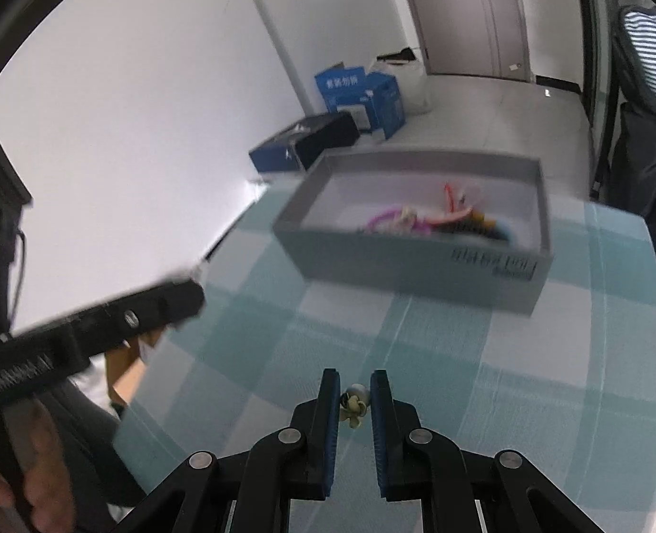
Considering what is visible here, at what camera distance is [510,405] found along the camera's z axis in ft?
0.422

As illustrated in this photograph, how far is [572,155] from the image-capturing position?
2.724ft

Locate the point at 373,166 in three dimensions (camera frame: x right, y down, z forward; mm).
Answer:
(37, -87, 239)

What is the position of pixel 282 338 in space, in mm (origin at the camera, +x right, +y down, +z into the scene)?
(-35, 54, 217)

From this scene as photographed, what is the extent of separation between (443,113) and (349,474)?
1626 mm

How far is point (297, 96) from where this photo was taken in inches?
45.22

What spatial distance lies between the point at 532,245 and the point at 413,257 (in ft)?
0.324

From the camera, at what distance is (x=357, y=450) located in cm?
14.6

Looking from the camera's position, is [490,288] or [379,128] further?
[379,128]

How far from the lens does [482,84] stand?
153.3 centimetres

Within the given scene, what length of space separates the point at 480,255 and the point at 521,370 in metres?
0.076

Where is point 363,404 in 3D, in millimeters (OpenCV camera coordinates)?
(14, 58, 113)

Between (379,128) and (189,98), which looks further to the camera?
(379,128)

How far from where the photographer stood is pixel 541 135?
0.976 meters

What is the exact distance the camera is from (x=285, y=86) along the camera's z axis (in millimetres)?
1080

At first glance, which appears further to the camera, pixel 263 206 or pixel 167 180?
pixel 167 180

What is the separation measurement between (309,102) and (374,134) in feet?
1.110

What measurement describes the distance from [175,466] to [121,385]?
1.860ft

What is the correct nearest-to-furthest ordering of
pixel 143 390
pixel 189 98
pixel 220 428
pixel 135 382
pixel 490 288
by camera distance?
pixel 490 288 → pixel 220 428 → pixel 143 390 → pixel 135 382 → pixel 189 98

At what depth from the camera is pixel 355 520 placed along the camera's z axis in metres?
0.118

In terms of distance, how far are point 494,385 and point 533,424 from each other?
1.38 inches

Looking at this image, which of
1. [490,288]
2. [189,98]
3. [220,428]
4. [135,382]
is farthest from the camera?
[189,98]

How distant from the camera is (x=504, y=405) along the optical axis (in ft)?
0.426
